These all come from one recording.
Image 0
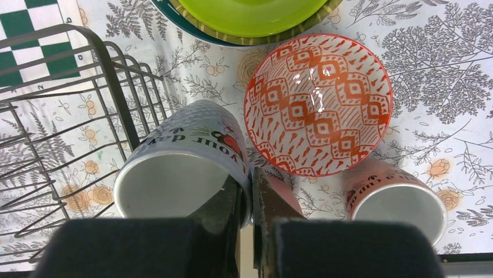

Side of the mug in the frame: right.
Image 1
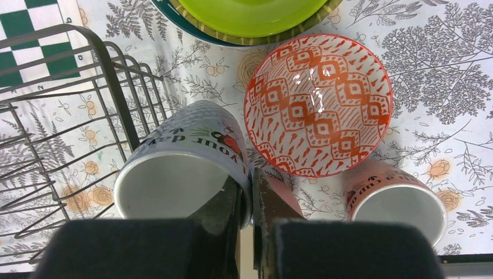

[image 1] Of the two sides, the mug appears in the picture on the right.
